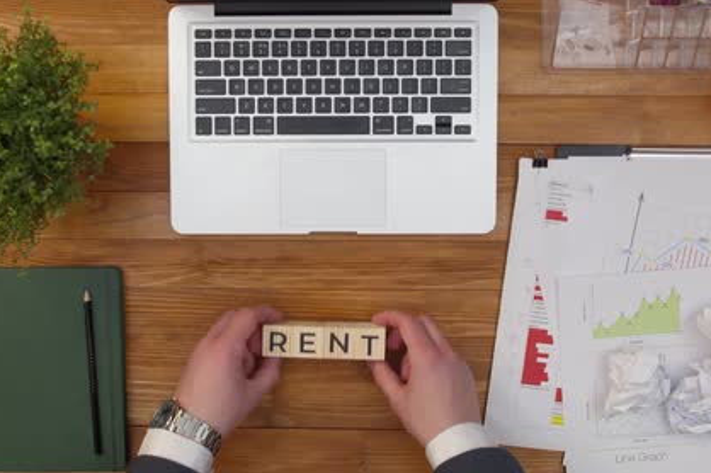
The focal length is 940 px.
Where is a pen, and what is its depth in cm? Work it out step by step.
Location: (92, 373)
Endpoints: (85, 288), (99, 453)
Apparent size = √((99 - 85)² + (453 - 288)²) = 166 px
Physical size ≈ 17.1 cm
Depth = focal length × physical size / apparent size = 940 × 17.1 / 166 = 96.8 cm
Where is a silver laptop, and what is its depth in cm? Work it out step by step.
Location: (332, 99)
Endpoints: (172, 99), (495, 99)
Apparent size = 495 - 172 = 323 px
Physical size ≈ 31.5 cm
Depth = focal length × physical size / apparent size = 940 × 31.5 / 323 = 91.7 cm
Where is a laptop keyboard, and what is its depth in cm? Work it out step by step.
Location: (332, 82)
Endpoints: (193, 82), (472, 82)
Apparent size = 472 - 193 = 279 px
Physical size ≈ 27.1 cm
Depth = focal length × physical size / apparent size = 940 × 27.1 / 279 = 91.3 cm
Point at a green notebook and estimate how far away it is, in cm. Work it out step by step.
Location: (46, 368)
Endpoints: (39, 267), (55, 470)
Apparent size = √((55 - 39)² + (470 - 267)²) = 204 px
Physical size ≈ 21.0 cm
Depth = focal length × physical size / apparent size = 940 × 21.0 / 204 = 96.8 cm
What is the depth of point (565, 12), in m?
0.95
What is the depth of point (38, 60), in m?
0.85
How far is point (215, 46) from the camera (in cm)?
91.5
